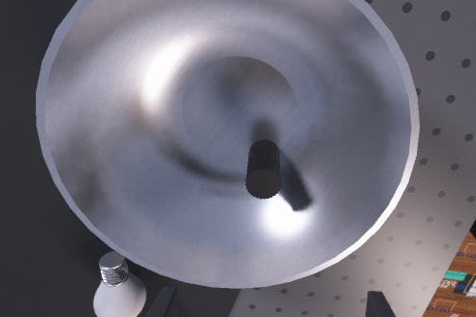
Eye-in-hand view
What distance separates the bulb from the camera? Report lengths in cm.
19.4 cm.
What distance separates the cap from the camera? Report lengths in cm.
14.8 cm.
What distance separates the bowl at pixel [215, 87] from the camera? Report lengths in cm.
16.2 cm.
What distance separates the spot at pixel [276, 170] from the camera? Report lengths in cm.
15.2 cm.
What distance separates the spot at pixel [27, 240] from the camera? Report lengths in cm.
20.4 cm.
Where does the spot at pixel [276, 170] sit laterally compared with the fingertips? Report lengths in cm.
Right by 0.1 cm.
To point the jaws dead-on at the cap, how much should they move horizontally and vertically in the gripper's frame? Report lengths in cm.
Left by 0.4 cm; up by 2.5 cm.
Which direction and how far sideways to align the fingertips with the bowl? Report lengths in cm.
Left by 2.8 cm.
